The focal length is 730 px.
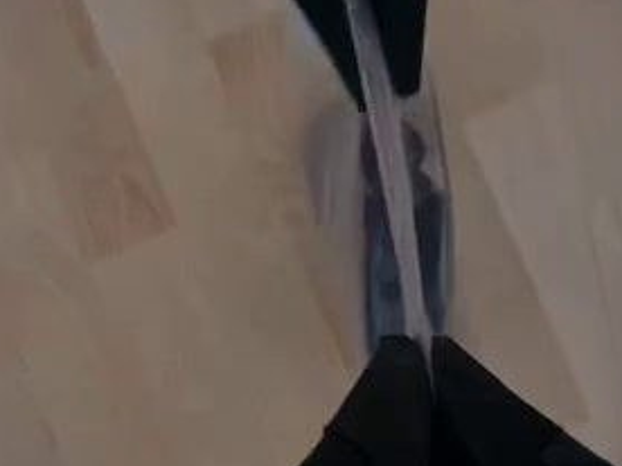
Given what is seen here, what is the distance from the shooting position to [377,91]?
0.13m

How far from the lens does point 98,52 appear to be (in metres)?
0.33

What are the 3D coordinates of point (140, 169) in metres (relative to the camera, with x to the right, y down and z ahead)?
(-0.073, -0.027, 0.322)

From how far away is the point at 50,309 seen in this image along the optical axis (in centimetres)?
32.4

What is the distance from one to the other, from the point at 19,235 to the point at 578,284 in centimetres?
24.1

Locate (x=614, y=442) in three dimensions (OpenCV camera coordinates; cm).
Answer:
(12.7, 8.8, 29.5)

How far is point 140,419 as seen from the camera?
317mm

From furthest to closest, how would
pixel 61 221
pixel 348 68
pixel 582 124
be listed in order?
pixel 61 221 > pixel 582 124 > pixel 348 68

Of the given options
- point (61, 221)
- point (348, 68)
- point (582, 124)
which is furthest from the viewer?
point (61, 221)

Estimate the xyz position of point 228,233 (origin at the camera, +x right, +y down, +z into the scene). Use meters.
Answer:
(-0.034, 0.000, 0.316)

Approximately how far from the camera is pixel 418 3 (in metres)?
0.12

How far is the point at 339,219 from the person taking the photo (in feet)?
1.02

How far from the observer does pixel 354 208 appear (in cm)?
31.1

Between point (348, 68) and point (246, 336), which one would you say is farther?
point (246, 336)

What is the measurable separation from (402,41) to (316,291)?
19.3cm

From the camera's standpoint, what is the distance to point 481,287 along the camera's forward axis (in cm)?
30.3

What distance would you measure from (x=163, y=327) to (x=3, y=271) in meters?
0.07

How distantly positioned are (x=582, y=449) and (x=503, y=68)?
0.851ft

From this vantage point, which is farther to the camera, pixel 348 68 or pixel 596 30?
pixel 596 30

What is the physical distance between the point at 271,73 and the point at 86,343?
141 mm

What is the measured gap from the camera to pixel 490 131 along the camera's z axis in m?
0.30

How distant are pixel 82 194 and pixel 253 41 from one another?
99 millimetres

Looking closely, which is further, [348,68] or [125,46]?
[125,46]
